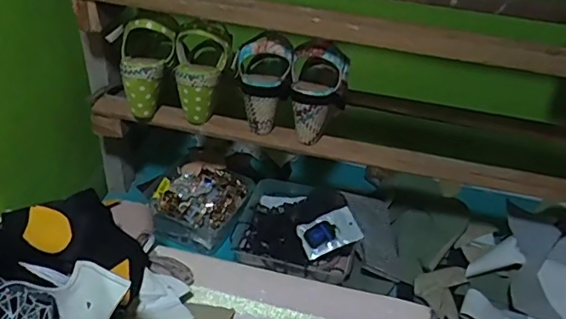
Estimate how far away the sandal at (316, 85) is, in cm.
76.2
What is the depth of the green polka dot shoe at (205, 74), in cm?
77.0
